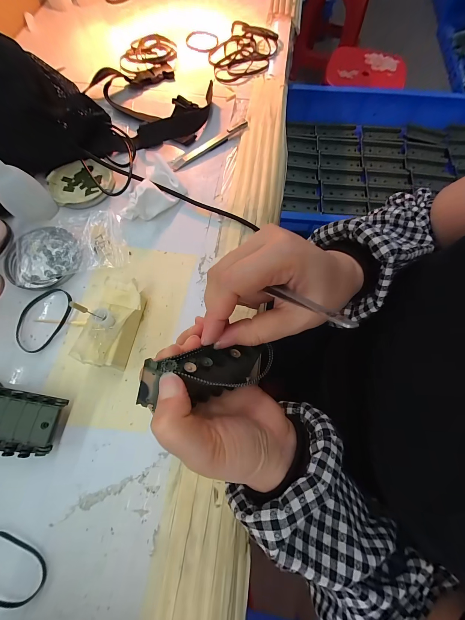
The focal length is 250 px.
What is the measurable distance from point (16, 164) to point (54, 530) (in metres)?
0.395

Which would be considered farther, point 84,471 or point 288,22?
point 288,22

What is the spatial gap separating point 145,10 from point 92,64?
0.821 feet

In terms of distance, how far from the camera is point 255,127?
0.357 meters

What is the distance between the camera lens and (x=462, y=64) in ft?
5.469

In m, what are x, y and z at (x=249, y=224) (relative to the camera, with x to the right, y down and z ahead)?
(0.021, -0.103, 0.299)

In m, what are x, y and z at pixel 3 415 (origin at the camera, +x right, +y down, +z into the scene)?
(-0.191, 0.088, 0.207)

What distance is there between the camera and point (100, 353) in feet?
0.711

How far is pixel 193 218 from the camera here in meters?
0.312

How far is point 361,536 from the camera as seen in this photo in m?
0.172

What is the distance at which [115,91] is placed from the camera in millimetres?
401

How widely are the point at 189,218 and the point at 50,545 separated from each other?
0.338 meters

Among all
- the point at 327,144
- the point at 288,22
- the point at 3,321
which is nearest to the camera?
the point at 3,321

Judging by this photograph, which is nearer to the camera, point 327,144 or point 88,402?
point 88,402

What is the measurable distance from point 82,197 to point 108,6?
506 mm

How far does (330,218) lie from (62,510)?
0.515 m

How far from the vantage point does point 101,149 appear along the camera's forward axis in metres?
0.333

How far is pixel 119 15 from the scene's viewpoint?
1.682 ft

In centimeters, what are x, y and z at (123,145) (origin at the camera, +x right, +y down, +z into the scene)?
(-15.0, -22.7, 34.0)

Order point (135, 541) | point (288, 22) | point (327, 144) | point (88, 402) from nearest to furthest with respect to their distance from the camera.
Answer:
1. point (135, 541)
2. point (88, 402)
3. point (288, 22)
4. point (327, 144)

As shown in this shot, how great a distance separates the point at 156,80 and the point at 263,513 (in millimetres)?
569

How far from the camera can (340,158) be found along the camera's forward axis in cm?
57.1
